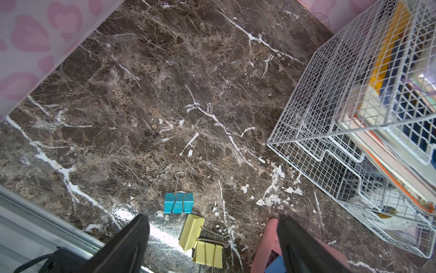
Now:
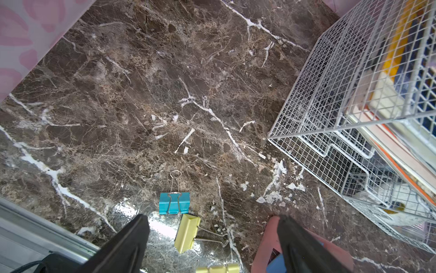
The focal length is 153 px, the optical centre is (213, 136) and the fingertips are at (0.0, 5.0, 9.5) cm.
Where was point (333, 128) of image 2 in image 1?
[327, 134]
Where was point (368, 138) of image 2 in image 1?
[358, 143]
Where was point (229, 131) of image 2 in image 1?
[231, 136]
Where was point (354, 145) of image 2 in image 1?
[346, 150]
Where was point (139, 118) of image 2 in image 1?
[147, 122]
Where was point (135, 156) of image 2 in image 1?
[142, 157]
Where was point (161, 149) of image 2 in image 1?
[167, 151]
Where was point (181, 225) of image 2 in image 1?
[186, 224]
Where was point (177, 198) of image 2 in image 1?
[182, 198]
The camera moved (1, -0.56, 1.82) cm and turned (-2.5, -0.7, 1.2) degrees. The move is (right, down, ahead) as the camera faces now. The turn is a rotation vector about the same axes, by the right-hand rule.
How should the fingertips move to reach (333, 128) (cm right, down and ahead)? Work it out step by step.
Match in image 1: (327, 134)
Lens distortion: small
With the camera's turn undone = (327, 134) rotated by (2.5, 0.7, -1.2) degrees = (330, 125)
Parallax in x = 330 - 333 = -3 px, too small to triangulate
Depth by eye ≈ 18.5 cm
Right of the camera = (x - centre x) × depth / focal length = (333 - 213) × 18.5 / 153 = 14.5 cm
Down from the camera = (y - centre y) × depth / focal length = (128 - 136) × 18.5 / 153 = -1.0 cm
From the fingertips = (right, down, depth) - fingertips = (14.5, -1.0, 18.5) - (0.0, 5.0, 9.5) = (14.5, -6.0, 9.0) cm
Between the fingers? no
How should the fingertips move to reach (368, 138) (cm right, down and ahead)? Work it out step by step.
Match in image 1: (358, 143)
Lens distortion: small
With the camera's turn undone = (358, 143) rotated by (2.5, 0.7, -1.2) degrees = (362, 133)
Parallax in x = 362 - 368 = -6 px, too small to triangulate
Depth by eye ≈ 18.6 cm
Right of the camera ≈ 19.1 cm
Down from the camera ≈ 0.3 cm
From the fingertips = (right, down, depth) - fingertips = (19.1, 0.3, 18.6) - (0.0, 5.0, 9.5) = (19.1, -4.7, 9.1) cm
Between the fingers? no
